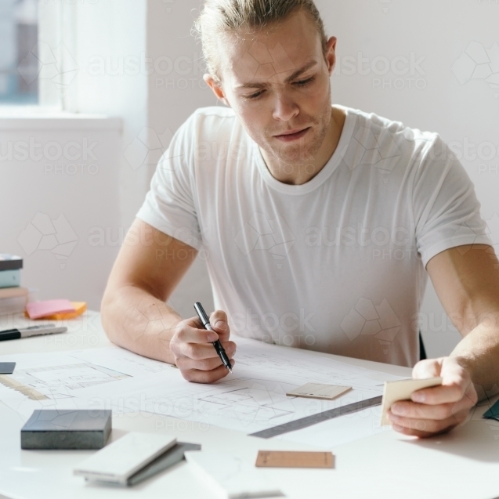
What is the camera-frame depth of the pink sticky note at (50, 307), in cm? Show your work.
Edges: (26, 311), (72, 304)
Real size across the view: about 10.5 cm
Size in pixels = sqrt((72 - 26)^2 + (311 - 304)^2) = 47 px
Focal length: about 840 px
Depth = focal length * real size / size in pixels = 840 * 10.5 / 47 = 187.7 cm
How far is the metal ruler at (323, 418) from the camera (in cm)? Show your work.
Edges: (253, 436), (382, 398)
Real size across the view: about 18.2 cm
Size in pixels = sqrt((382 - 253)^2 + (436 - 398)^2) = 134 px
Depth = focal length * real size / size in pixels = 840 * 18.2 / 134 = 114.1 cm
